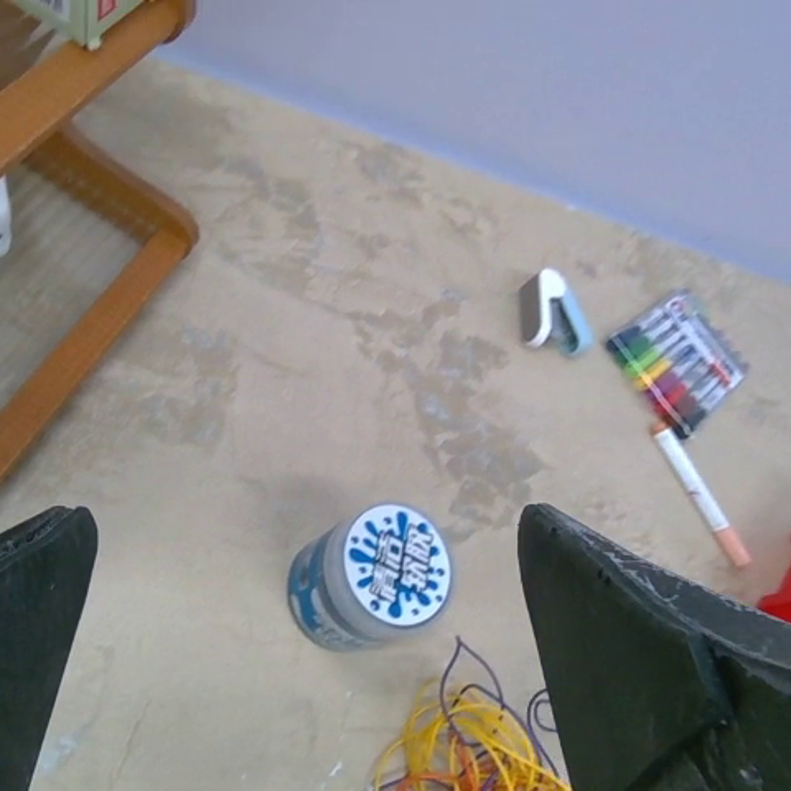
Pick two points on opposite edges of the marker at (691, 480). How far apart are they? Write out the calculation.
Real size ≈ 12.4 cm
Opposite edges: (656, 424), (744, 565)
Size in pixels = sqrt((744 - 656)^2 + (565 - 424)^2) = 166 px
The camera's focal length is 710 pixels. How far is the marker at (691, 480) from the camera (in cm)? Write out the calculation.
Depth = focal length * real size / size in pixels = 710 * 12.4 / 166 = 53.0 cm
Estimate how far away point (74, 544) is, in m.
0.136
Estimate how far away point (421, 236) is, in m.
0.548
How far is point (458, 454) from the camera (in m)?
0.475
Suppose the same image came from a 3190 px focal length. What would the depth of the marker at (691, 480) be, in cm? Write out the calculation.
Depth = focal length * real size / size in pixels = 3190 * 12.4 / 166 = 238.3 cm
